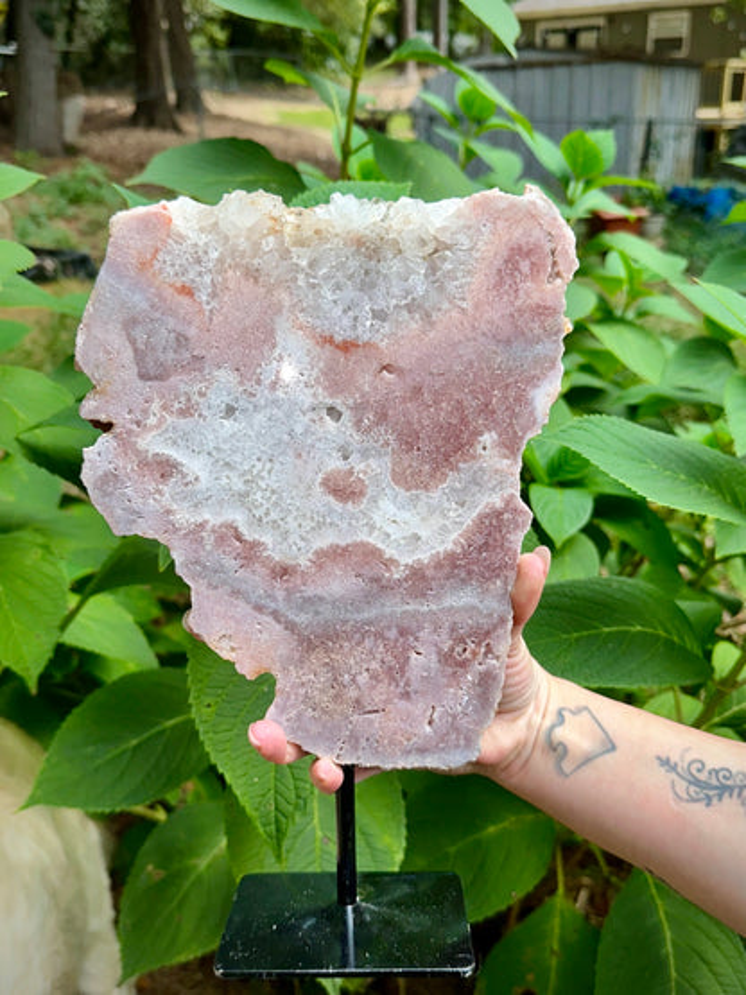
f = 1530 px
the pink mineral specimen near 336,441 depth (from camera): 597mm
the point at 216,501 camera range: 600mm
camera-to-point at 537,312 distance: 585mm
